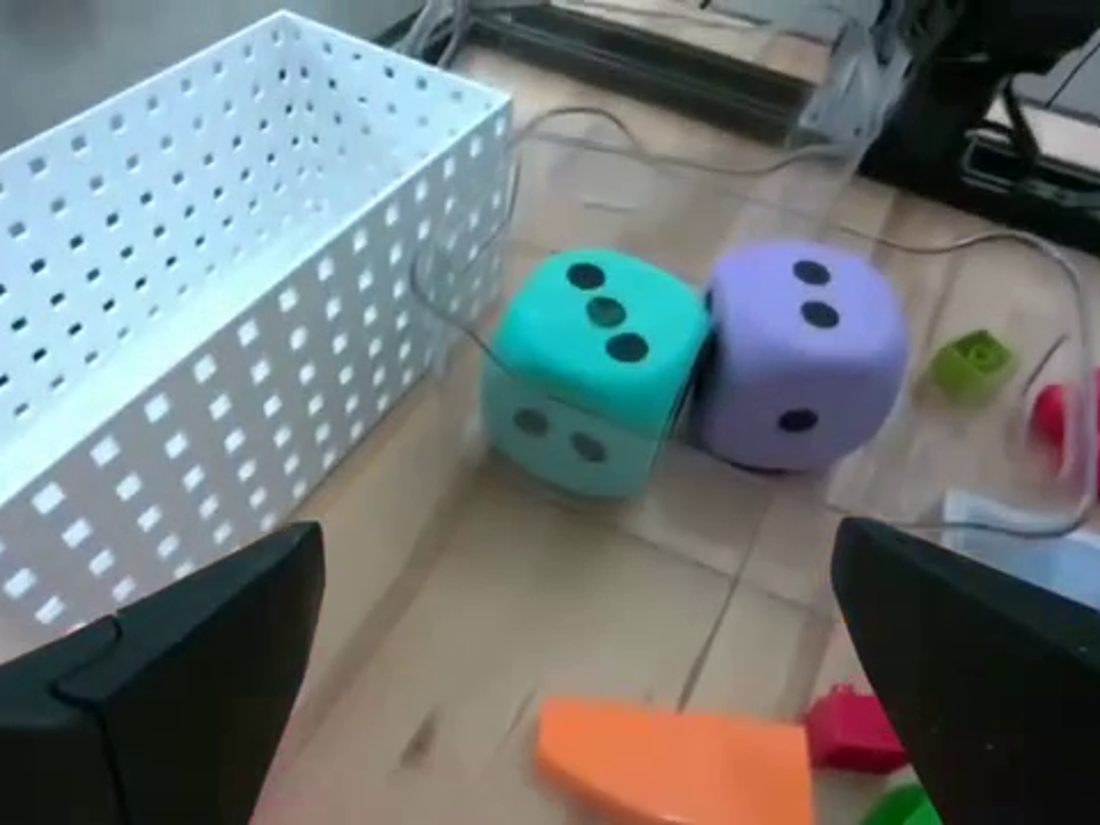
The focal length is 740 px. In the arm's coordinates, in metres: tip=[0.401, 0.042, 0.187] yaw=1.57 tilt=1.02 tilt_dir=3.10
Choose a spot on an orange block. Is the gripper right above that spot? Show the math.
Orange block: pixel (690, 768)
Going straight down, the gripper lands at: (513, 817)
Offset right in the image ≈ 0.059 m
Offset up in the image ≈ 0.010 m
Image right, in the arm's axes = (cos(yaw), sin(yaw)) = (cos(1.57), sin(1.57)) = (0.001, 1.000)
Image up, in the arm's axes = (-sin(yaw), cos(yaw)) = (-1.000, 0.001)
Move = offset right × image right + offset up × image up = 0.059 × (0.001, 1.000) + 0.010 × (-1.000, 0.001) = (-0.010, 0.059) m
Goal = tip + move = (0.401, 0.042) + (-0.010, 0.059) = (0.391, 0.101) m
Length of the move = √((-0.010)² + 0.059²) = 0.060 m
Lined up (within 0.02 m)? 0.060 ≥ 0.02, so no
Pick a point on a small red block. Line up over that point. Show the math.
Small red block: pixel (855, 743)
Going straight down, the gripper lands at: (513, 817)
Offset right in the image ≈ 0.120 m
Offset up in the image ≈ 0.019 m
Image right, in the arm's axes = (cos(yaw), sin(yaw)) = (cos(1.57), sin(1.57)) = (0.001, 1.000)
Image up, in the arm's axes = (-sin(yaw), cos(yaw)) = (-1.000, 0.001)
Move = offset right × image right + offset up × image up = 0.120 × (0.001, 1.000) + 0.019 × (-1.000, 0.001) = (-0.019, 0.120) m
Goal = tip + move = (0.401, 0.042) + (-0.019, 0.120) = (0.382, 0.162) m
Length of the move = √((-0.019)² + 0.120²) = 0.121 m
Already lined up (within 0.02 m)? 0.121 ≥ 0.02, so no
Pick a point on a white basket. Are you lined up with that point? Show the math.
White basket: pixel (101, 344)
Going straight down, the gripper lands at: (513, 817)
Offset right in the image ≈ -0.209 m
Offset up in the image ≈ 0.207 m
Image right, in the arm's axes = (cos(yaw), sin(yaw)) = (cos(1.57), sin(1.57)) = (0.001, 1.000)
Image up, in the arm's axes = (-sin(yaw), cos(yaw)) = (-1.000, 0.001)
Move = offset right × image right + offset up × image up = -0.209 × (0.001, 1.000) + 0.207 × (-1.000, 0.001) = (-0.207, -0.209) m
Goal = tip + move = (0.401, 0.042) + (-0.207, -0.209) = (0.194, -0.167) m
Length of the move = √((-0.207)² + (-0.209)²) = 0.294 m
Lined up (within 0.02 m)? 0.294 ≥ 0.02, so no
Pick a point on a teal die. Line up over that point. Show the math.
Teal die: pixel (606, 324)
Going straight down, the gripper lands at: (513, 817)
Offset right in the image ≈ 0.033 m
Offset up in the image ≈ 0.170 m
Image right, in the arm's axes = (cos(yaw), sin(yaw)) = (cos(1.57), sin(1.57)) = (0.001, 1.000)
Image up, in the arm's axes = (-sin(yaw), cos(yaw)) = (-1.000, 0.001)
Move = offset right × image right + offset up × image up = 0.033 × (0.001, 1.000) + 0.170 × (-1.000, 0.001) = (-0.170, 0.033) m
Goal = tip + move = (0.401, 0.042) + (-0.170, 0.033) = (0.231, 0.075) m
Length of the move = √((-0.170)² + 0.033²) = 0.173 m
Already lined up (within 0.02 m)? 0.173 ≥ 0.02, so no
